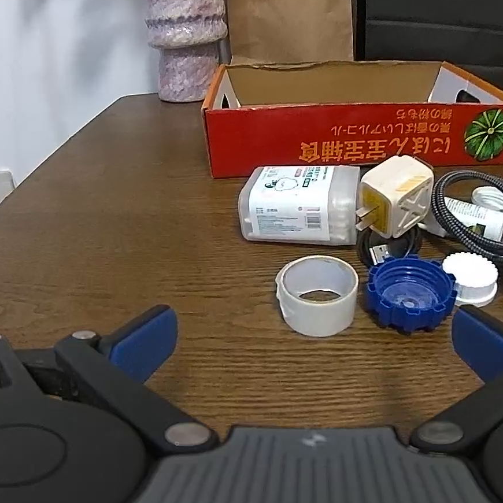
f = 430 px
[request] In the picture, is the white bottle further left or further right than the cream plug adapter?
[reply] left
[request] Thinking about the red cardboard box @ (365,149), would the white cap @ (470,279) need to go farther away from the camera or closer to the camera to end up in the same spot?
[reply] farther
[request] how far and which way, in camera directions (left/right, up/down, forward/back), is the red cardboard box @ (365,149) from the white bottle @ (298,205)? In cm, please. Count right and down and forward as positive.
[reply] 6.0, -5.4, 12.5
